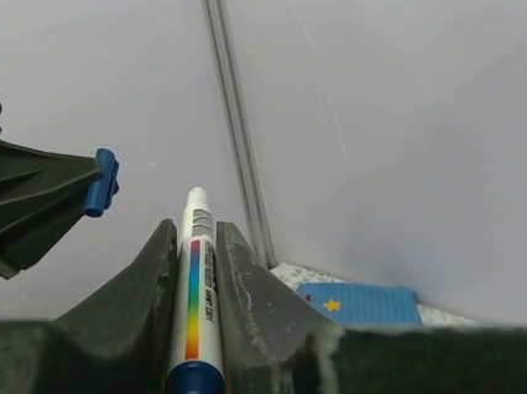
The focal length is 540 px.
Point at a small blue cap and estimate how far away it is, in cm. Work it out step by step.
Position in the image: (103, 187)
Opposite edges: (96, 216), (112, 152)
Apparent size = √((112 − 96)² + (216 − 152)²) = 66 px
Physical size ≈ 3.9 cm
Depth = focal length × physical size / apparent size = 540 × 3.9 / 66 = 31.9 cm
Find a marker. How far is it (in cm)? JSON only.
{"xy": [194, 384], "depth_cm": 9.0}
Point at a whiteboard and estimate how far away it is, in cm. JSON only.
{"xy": [475, 14], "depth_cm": 63.0}
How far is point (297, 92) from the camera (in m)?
0.89
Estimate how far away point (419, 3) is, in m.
0.68
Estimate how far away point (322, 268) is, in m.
1.00
